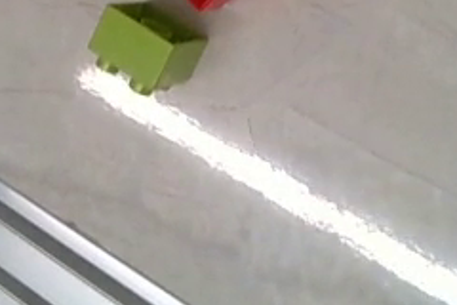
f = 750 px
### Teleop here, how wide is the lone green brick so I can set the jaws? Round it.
4 cm.

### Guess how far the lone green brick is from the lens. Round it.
27 cm.

